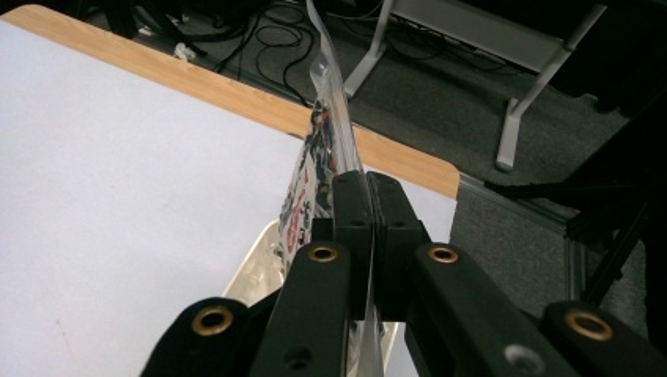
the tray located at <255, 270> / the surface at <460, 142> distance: 1329 millimeters
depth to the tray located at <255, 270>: 348 millimeters
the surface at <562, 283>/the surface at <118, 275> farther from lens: The surface at <562, 283>
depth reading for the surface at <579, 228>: 1235 millimeters
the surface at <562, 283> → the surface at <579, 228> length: 225 millimeters
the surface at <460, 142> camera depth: 1483 millimeters
